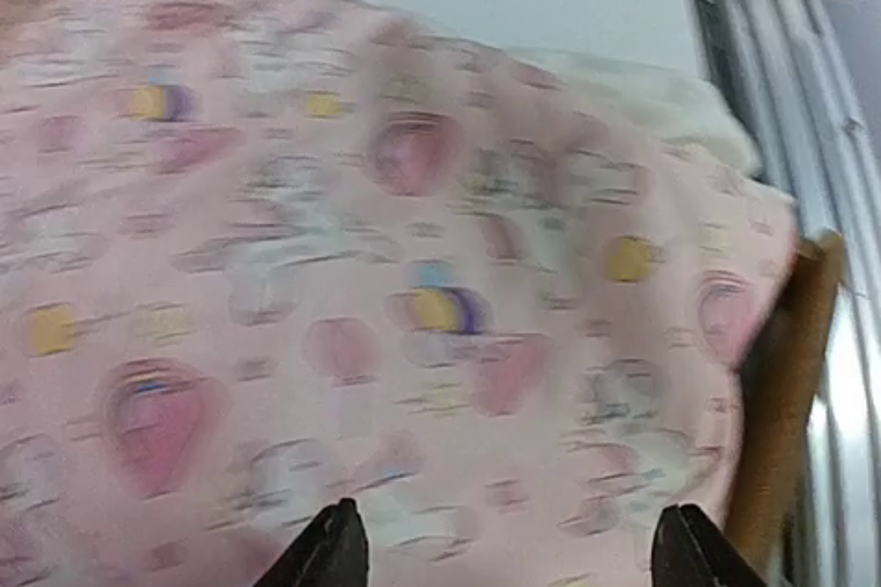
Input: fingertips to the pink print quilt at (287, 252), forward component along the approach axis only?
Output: roughly 113 mm
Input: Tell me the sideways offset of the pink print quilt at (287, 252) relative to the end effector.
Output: left by 75 mm
